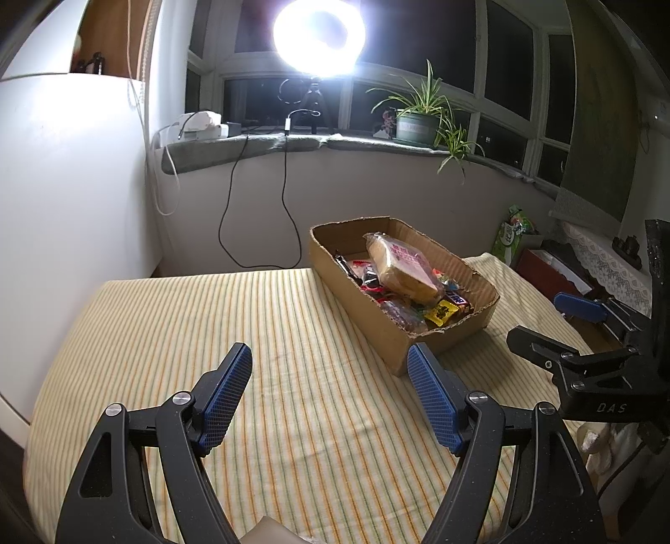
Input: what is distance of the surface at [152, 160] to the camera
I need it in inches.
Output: 20 in
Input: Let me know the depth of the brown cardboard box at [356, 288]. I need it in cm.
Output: 28 cm
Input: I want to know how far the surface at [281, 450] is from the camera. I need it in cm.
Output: 18 cm
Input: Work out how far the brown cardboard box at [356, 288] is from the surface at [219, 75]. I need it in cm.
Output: 136 cm
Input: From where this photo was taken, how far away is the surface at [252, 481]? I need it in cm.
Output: 15 cm
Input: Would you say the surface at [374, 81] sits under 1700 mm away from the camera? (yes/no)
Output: Yes
